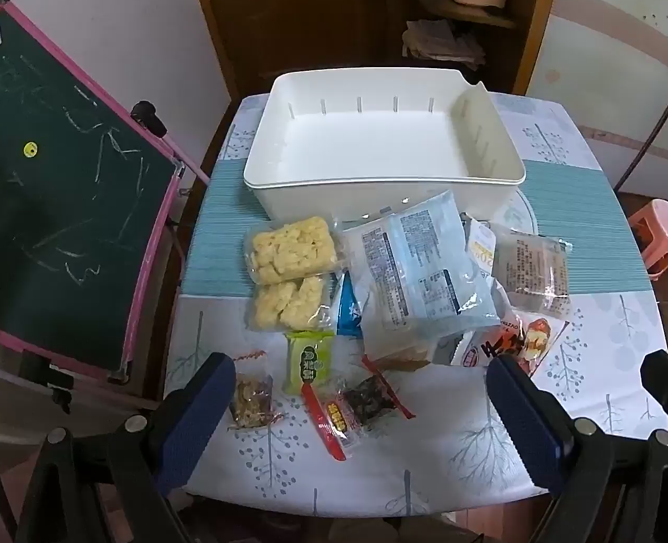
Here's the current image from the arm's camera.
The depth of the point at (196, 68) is 115.6 centimetres.
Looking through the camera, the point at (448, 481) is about 26.8 centimetres away.
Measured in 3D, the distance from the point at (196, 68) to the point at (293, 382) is 145.2 centimetres.
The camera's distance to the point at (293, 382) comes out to 31.5 centimetres.
